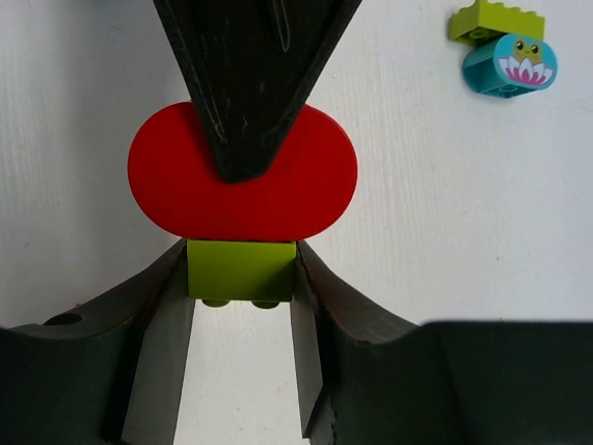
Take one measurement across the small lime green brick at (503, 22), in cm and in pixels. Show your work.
Real span ~ 7.1 cm
Endpoints: (450, 22), (544, 22)
Span in pixels = 544 - 450 = 94 px
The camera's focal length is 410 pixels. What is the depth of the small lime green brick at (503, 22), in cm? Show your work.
Depth = focal length * real span / span in pixels = 410 * 7.1 / 94 = 31.0 cm
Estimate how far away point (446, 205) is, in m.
0.33
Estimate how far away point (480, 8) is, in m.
0.30
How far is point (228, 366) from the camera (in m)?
0.28
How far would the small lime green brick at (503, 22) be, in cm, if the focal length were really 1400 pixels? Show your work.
Depth = focal length * real span / span in pixels = 1400 * 7.1 / 94 = 105.7 cm
